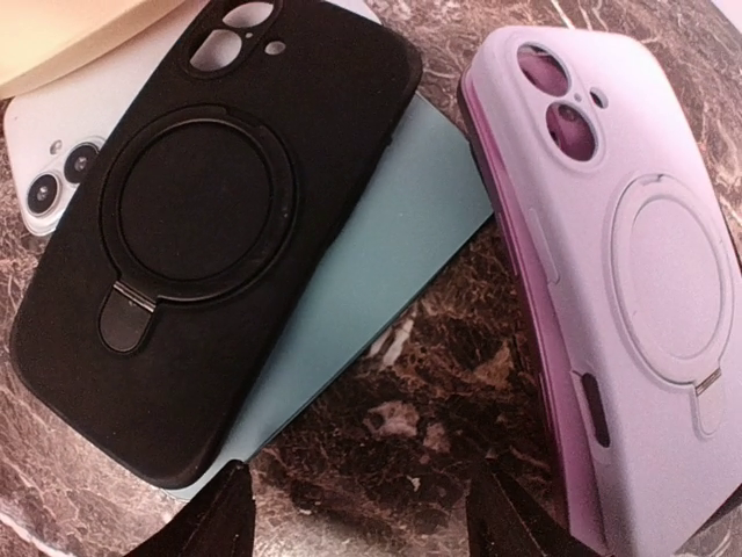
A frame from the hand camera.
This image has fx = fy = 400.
| the black phone case located at column 204, row 215 sideways correction | Left: 0.041 metres |
| L/R offset from the gripper to the pink case located at column 601, row 192 | Right: 0.056 metres |
| the black phone case located at column 204, row 215 ahead of fingertips along the tool axis | 0.032 metres |
| gripper line to the pink case located at column 601, row 192, vertical (wrist cam) | Up: 0.071 metres |
